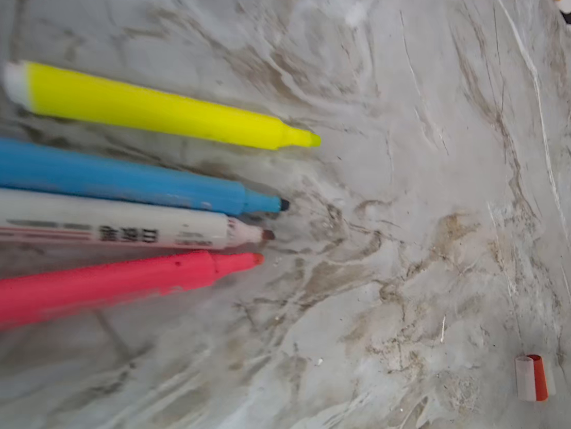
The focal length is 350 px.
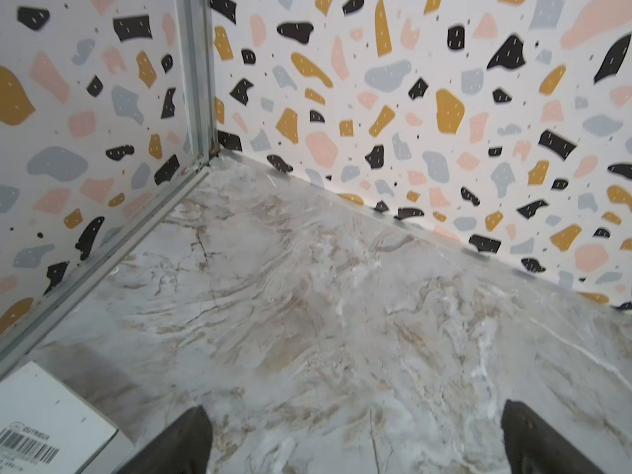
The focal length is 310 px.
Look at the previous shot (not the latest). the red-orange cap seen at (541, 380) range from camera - 272 mm
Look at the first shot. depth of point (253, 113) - 177 mm
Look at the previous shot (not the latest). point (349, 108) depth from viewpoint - 219 mm
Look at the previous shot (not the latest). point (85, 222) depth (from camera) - 137 mm
